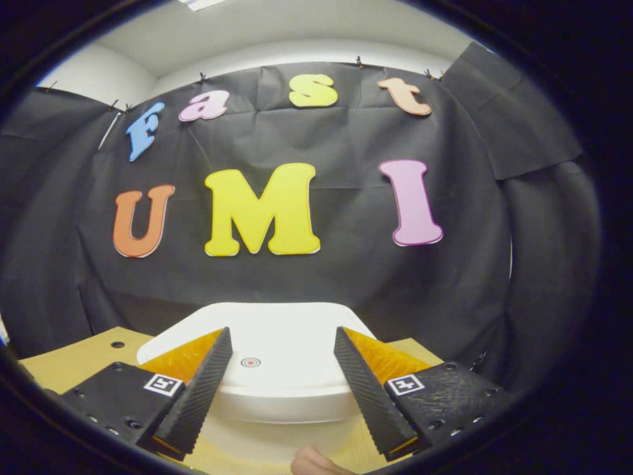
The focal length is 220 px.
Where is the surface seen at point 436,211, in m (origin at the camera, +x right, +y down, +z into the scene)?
(0.371, -0.092, 0.567)

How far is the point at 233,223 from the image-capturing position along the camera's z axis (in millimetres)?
578

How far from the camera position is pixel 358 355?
107 mm

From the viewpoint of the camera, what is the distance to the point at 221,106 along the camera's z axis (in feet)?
2.040

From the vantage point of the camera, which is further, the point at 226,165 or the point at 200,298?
the point at 226,165

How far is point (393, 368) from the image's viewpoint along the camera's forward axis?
88 mm

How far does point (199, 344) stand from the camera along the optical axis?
0.110m

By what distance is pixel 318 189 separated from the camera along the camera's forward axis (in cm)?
59.1

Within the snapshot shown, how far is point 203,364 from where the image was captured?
0.271 ft

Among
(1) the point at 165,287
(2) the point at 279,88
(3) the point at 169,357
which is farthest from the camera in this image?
(2) the point at 279,88

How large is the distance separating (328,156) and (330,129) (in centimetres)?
12.7

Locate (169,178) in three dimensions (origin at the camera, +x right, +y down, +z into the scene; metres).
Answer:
(-0.506, -0.247, 0.583)

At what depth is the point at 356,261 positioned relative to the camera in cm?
57.0

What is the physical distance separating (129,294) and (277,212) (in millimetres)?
639

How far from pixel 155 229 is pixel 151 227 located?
0.017 m

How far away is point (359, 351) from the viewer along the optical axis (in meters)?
0.113

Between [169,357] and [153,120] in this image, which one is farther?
[153,120]

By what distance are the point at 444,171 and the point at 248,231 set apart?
67.3 cm

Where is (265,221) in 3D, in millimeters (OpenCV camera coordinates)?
(-142, -52, 578)

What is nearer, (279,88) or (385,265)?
(385,265)

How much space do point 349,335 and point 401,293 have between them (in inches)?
19.71

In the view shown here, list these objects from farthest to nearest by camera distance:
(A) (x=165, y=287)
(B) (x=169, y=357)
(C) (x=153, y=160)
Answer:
(C) (x=153, y=160) → (A) (x=165, y=287) → (B) (x=169, y=357)

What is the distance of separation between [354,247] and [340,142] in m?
0.377
